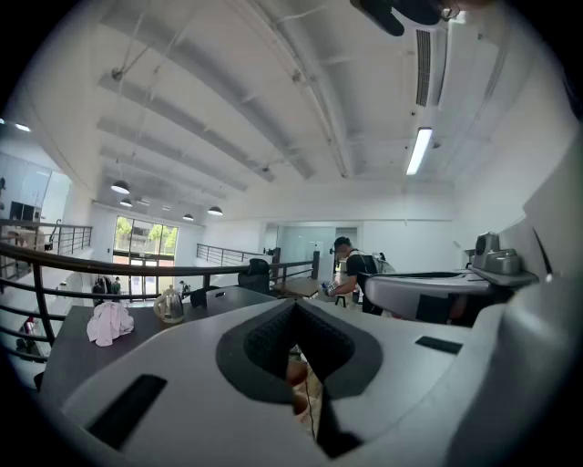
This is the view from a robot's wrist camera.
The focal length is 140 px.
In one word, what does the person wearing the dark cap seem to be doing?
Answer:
Working
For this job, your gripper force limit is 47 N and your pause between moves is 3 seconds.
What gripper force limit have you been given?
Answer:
The gripper force limit is 47 N.
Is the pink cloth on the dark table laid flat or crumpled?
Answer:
Crumpled in a heap
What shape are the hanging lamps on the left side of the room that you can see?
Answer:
The hanging lamps are dome-shaped.
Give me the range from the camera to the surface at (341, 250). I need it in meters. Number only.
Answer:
1.73
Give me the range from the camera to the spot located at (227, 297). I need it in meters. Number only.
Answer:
0.77
